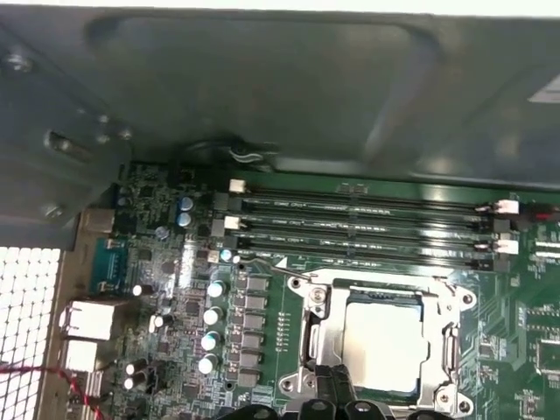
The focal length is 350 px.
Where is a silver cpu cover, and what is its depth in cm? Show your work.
Pixel: (389, 325)
Edge pixels: (301, 333), (458, 348)
Apparent size = √((458 - 301)² + (348 - 333)²) = 158 px
True size ≈ 8.5 cm
Depth = focal length × true size / apparent size = 350 × 8.5 / 158 = 18.8 cm
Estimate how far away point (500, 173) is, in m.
0.175
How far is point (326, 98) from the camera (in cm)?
12.1
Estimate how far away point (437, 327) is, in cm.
18.6
